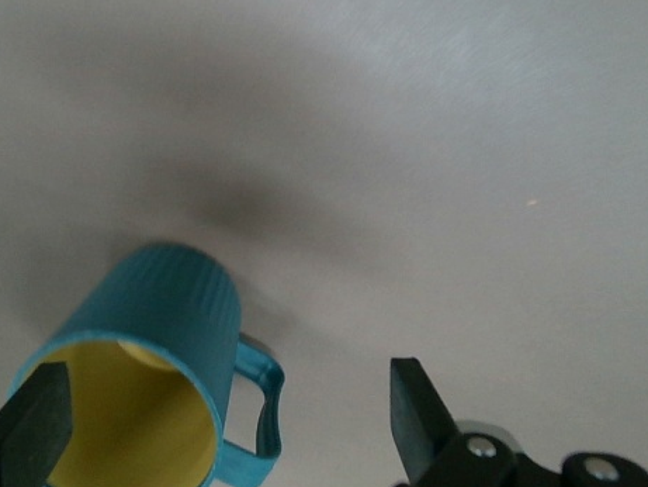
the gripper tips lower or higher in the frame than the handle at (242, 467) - higher
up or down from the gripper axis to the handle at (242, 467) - down
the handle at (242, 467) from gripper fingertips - 9.2 centimeters
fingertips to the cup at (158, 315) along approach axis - 4.6 centimeters
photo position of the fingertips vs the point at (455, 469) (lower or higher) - higher
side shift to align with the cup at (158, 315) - 3.1 centimeters to the left
